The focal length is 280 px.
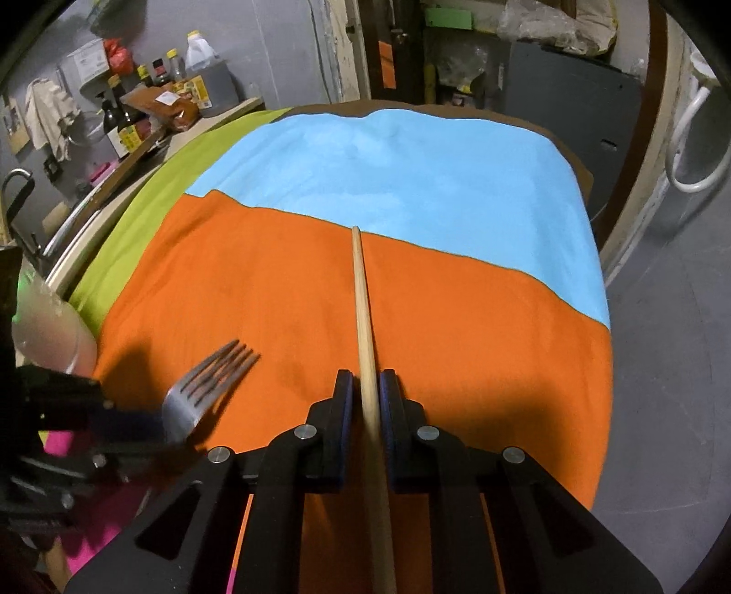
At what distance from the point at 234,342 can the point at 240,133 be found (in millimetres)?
306

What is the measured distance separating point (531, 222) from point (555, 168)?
3.51 inches

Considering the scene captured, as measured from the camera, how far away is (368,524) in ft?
0.263

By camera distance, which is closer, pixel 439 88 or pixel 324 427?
pixel 324 427

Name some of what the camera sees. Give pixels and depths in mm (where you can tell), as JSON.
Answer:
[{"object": "fork", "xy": [205, 388], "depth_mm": 115}, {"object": "chopstick", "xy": [363, 296], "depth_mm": 138}, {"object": "table", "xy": [598, 365], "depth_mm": 101}, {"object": "translucent plastic cup", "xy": [50, 328]}]

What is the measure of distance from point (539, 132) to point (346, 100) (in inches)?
18.01

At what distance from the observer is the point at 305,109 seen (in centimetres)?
30.3

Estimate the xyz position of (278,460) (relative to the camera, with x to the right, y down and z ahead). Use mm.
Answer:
(-22, 41, 64)

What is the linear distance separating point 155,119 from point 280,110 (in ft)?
1.546

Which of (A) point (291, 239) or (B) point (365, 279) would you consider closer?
(B) point (365, 279)

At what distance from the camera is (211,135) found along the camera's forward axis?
331 millimetres

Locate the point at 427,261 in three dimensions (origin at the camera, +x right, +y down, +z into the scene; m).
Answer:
(0.034, -0.023, 0.143)

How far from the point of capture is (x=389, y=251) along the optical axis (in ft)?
0.497

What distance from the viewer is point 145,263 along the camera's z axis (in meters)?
0.184

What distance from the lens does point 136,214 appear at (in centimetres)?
23.7

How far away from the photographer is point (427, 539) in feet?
0.257

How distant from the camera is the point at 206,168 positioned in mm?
246

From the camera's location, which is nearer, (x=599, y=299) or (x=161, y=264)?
(x=599, y=299)
